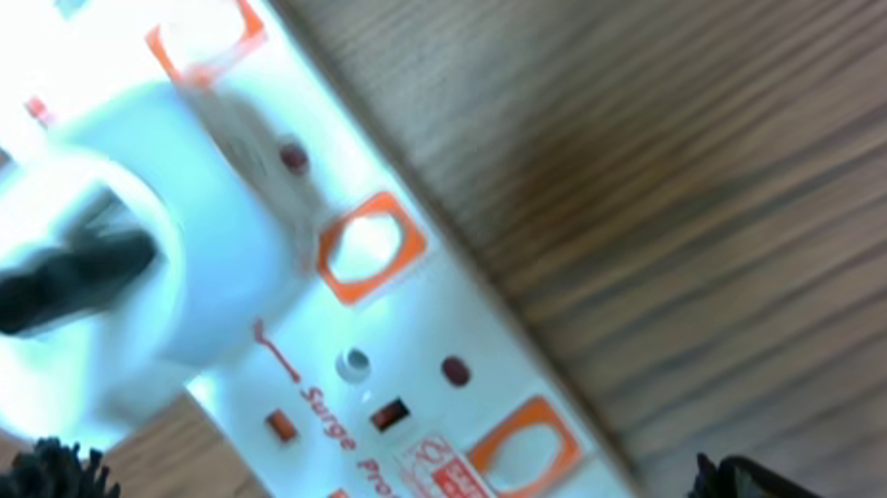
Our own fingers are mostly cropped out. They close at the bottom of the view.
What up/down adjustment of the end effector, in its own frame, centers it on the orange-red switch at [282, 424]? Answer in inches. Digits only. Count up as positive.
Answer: -0.8
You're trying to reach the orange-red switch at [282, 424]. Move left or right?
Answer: left
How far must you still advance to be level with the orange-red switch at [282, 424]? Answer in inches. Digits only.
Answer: 1.5
